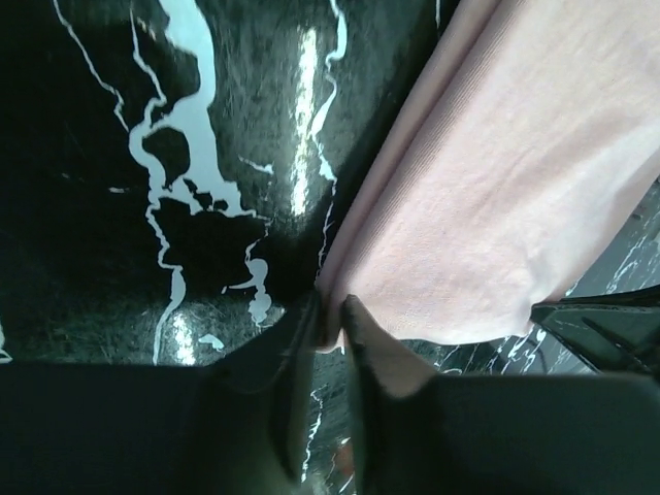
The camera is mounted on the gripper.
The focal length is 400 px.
How much distance separates the camera from pixel x=117, y=426? No need to be exact.

approx. 0.03 m

I'd like the distance from the camera to pixel x=99, y=334. No need to be exact.

approx. 0.11 m

Pixel x=436, y=231 and pixel x=243, y=113: which of them is farther from the lens?

pixel x=436, y=231

depth of pixel x=418, y=72
No need to be exact.

approx. 0.12 m

So how far away from us is pixel x=74, y=201 in this picture? No need to be exact.

approx. 0.09 m

